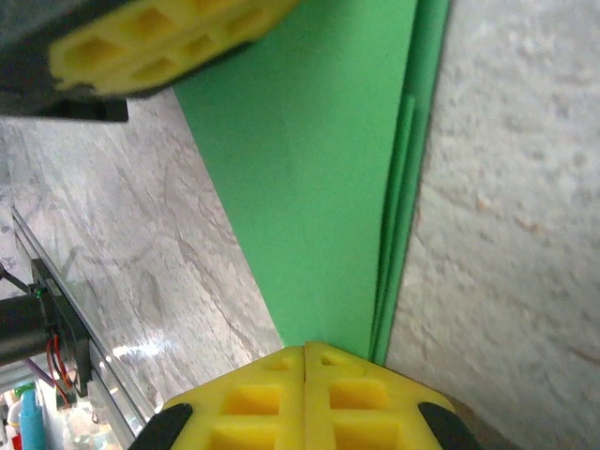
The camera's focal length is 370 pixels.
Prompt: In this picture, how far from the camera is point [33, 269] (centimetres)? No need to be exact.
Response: The range from the camera to point [33, 269] is 43 centimetres.

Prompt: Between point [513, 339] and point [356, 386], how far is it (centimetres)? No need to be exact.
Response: Measured point to point, point [356, 386] and point [513, 339] are 3 centimetres apart.

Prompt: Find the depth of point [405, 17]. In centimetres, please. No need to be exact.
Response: From the viewpoint of this photo, point [405, 17] is 6 centimetres away.

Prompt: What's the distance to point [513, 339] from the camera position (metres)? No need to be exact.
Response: Measured from the camera, point [513, 339] is 0.06 metres away.

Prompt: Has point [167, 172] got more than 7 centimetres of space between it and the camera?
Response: Yes

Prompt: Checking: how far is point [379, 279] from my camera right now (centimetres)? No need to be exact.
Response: The estimated depth of point [379, 279] from the camera is 8 centimetres.

